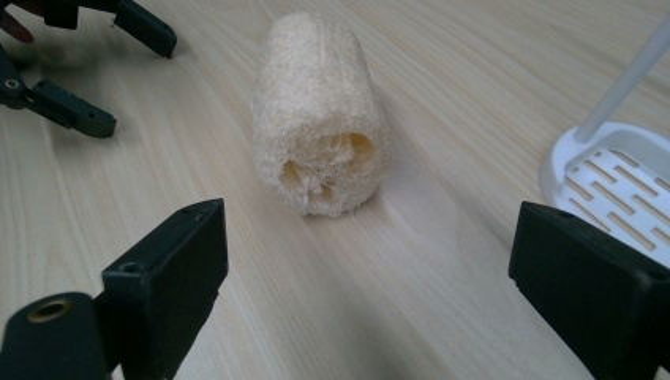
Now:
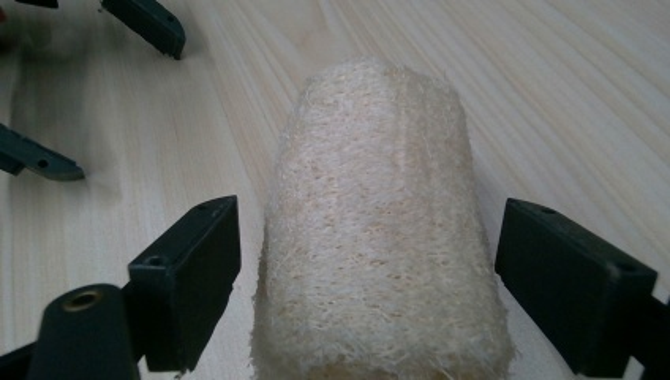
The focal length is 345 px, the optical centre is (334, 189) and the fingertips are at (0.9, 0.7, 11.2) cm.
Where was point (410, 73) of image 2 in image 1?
[324, 18]
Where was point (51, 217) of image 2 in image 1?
[92, 162]
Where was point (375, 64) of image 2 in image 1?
[304, 13]
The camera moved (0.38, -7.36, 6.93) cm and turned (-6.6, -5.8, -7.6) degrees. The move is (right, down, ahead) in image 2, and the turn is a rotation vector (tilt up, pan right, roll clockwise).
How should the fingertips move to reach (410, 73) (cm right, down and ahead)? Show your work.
In image 1: (324, 18)
Lens distortion: small
Corrected for the turn = (324, 18) rotated by (6.6, 5.8, 7.6) degrees = (387, -33)
Disparity in y = -33 - 73 = -106 px
Pixels from centre = -33 - 189 = -222 px
Depth = (focal length * move down - pixels from centre * move ahead) / disparity = (345 * (-7.36) - (-222) * 6.93) / (-106) = (-2539.2 - (-1538.46)) / (-106) = -1000.74 / (-106) = 9.4 cm
Right of the camera = (x - centre x) * depth / focal length = (410 - 334) * 9.4 / 345 = 2.1 cm
Down from the camera = (y - centre y) * depth / focal length = (73 - 189) * 9.4 / 345 = -3.2 cm
Offset = (right, down, depth) - fingertips = (2.1, -3.2, 9.4) - (0.9, 0.7, 11.2) = (1.2, -3.9, -1.8) cm
Between the fingers? no
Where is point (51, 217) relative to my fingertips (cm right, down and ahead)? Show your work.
In image 1: (92, 162)
Lens distortion: small
Corrected for the turn = (92, 162) rotated by (6.6, 5.8, 7.6) degrees = (144, 96)
Disparity in y = 96 - 217 = -121 px
Pixels from centre = 96 - 189 = -93 px
Depth = (focal length * move down - pixels from centre * move ahead) / disparity = (345 * (-7.36) - (-93) * 6.93) / (-121) = (-2539.2 - (-644.49)) / (-121) = -1894.71 / (-121) = 15.7 cm
Right of the camera = (x - centre x) * depth / focal length = (51 - 334) * 15.7 / 345 = -12.9 cm
Down from the camera = (y - centre y) * depth / focal length = (217 - 189) * 15.7 / 345 = 1.3 cm
Offset = (right, down, depth) - fingertips = (-12.9, 1.3, 15.7) - (0.9, 0.7, 11.2) = (-13.8, 0.6, 4.5) cm
Between the fingers? no
